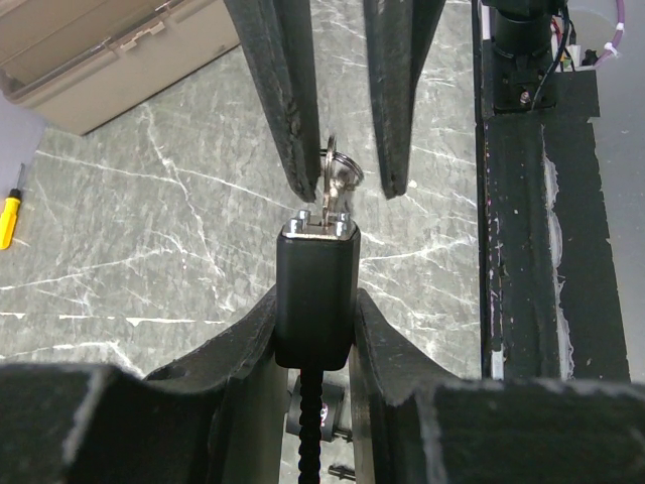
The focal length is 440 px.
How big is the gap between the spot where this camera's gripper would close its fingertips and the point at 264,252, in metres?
0.396

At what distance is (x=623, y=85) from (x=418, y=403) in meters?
0.579

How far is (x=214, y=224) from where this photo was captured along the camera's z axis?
57.9cm

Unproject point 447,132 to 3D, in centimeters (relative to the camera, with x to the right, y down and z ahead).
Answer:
(15.3, -13.3, 52.4)

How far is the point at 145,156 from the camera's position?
0.665m

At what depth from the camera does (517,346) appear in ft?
1.354

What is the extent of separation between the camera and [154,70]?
664mm

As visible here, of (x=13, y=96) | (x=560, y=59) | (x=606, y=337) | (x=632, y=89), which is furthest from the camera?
(x=13, y=96)

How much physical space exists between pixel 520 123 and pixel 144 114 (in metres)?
0.555

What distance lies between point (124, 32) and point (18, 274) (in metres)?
0.381

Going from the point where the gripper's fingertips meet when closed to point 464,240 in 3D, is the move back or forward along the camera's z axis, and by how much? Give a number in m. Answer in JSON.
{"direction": "forward", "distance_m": 0.319}

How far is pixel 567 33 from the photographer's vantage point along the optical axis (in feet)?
1.604

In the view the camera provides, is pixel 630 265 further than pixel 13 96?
No

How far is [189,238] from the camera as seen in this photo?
58.3 centimetres

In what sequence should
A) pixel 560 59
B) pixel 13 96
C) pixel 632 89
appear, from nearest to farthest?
pixel 632 89 → pixel 560 59 → pixel 13 96

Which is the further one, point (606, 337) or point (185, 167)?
point (185, 167)

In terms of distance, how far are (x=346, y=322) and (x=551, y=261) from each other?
0.401m

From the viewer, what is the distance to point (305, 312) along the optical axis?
3.87 inches

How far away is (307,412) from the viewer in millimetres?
105

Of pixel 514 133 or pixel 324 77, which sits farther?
pixel 324 77

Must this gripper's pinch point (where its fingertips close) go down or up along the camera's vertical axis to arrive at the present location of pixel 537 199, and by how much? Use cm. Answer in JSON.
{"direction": "up", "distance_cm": 6.5}

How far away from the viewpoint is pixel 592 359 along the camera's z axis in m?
0.386

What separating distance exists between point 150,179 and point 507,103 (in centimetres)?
49.4

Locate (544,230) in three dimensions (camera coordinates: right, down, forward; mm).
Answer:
(232, -12, 443)

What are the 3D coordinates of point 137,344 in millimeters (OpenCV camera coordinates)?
(-228, 127, 546)

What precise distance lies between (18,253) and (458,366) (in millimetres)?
649

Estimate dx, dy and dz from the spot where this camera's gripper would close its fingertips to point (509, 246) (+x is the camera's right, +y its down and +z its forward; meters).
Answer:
(0.197, -0.014, 0.300)
